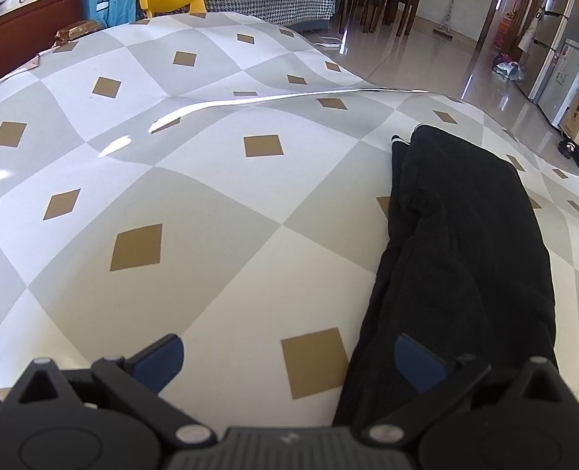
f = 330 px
depth of the spot at pixel (296, 336) = 0.2 m.
point-to-point distance the spot at pixel (309, 451)–the spot at pixel (286, 12) = 1.8 m.
the spot at pixel (421, 86) distance from the spot at pixel (296, 336) = 1.8 m.
depth at the spot at pixel (286, 12) = 1.4 m.
the spot at pixel (309, 451)/the spot at pixel (401, 50) closer to camera = The spot at pixel (309, 451).
line length the spot at pixel (401, 50) to the spot at pixel (94, 39) = 2.3 m.
